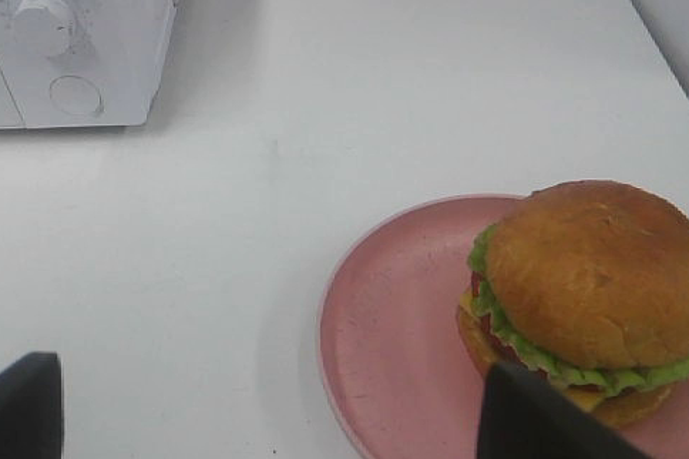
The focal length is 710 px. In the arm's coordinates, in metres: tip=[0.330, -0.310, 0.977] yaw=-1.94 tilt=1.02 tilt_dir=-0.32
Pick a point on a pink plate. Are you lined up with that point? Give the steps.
Pink plate: pixel (383, 364)
Going straight down, the gripper lands: below the image
Offset right in the image ≈ 0.046 m
Offset up in the image ≈ 0.129 m
Image right, in the arm's axes = (cos(yaw), sin(yaw)) = (cos(-1.94), sin(-1.94)) = (-0.361, -0.933)
Image up, in the arm's axes = (-sin(yaw), cos(yaw)) = (0.933, -0.361)
Move = offset right · image right + offset up · image up = 0.046 · (-0.361, -0.933) + 0.129 · (0.933, -0.361) = (0.104, -0.089) m
Goal = tip + move = (0.330, -0.310) + (0.104, -0.089) = (0.434, -0.399) m
Distance to move = √(0.104² + (-0.089)²) = 0.137 m
Lined up (within 0.02 m)? 0.137 ≥ 0.02, so no
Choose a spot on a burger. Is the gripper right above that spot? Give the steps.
Burger: pixel (600, 300)
Going straight down, the gripper lands: below the image
Offset right in the image ≈ 0.129 m
Offset up in the image ≈ 0.110 m
Image right, in the arm's axes = (cos(yaw), sin(yaw)) = (cos(-1.94), sin(-1.94)) = (-0.361, -0.933)
Image up, in the arm's axes = (-sin(yaw), cos(yaw)) = (0.933, -0.361)
Move = offset right · image right + offset up · image up = 0.129 · (-0.361, -0.933) + 0.110 · (0.933, -0.361) = (0.056, -0.160) m
Goal = tip + move = (0.330, -0.310) + (0.056, -0.160) = (0.386, -0.470) m
Distance to move = √(0.056² + (-0.160)²) = 0.170 m
Lined up (within 0.02 m)? 0.170 ≥ 0.02, so no
